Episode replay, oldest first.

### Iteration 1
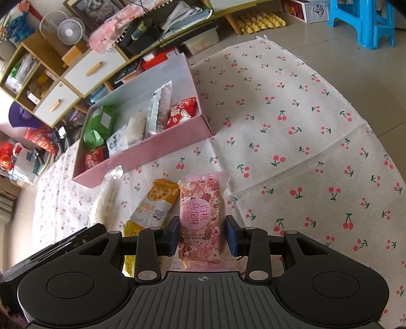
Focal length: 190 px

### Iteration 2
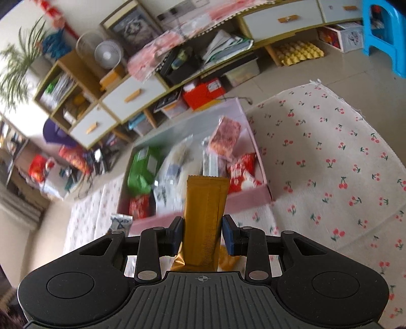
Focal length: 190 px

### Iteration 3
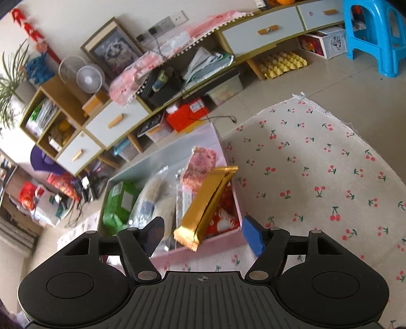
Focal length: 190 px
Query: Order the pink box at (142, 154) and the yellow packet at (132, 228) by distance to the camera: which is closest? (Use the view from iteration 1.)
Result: yellow packet
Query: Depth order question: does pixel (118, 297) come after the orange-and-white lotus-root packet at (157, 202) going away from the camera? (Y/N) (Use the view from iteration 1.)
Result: N
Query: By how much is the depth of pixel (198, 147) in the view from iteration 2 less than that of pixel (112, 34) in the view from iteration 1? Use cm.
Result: 32.9
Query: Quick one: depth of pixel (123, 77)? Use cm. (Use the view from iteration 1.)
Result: 92.4
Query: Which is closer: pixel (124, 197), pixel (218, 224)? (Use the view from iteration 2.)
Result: pixel (218, 224)
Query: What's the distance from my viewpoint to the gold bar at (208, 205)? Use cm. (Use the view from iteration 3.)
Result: 19.8
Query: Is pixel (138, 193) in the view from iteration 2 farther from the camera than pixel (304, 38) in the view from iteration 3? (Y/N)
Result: N
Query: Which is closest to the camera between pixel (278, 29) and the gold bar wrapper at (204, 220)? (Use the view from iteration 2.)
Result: gold bar wrapper at (204, 220)
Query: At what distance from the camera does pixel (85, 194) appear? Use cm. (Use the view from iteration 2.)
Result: 127.1
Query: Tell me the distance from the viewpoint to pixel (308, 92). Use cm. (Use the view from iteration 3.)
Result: 74.3
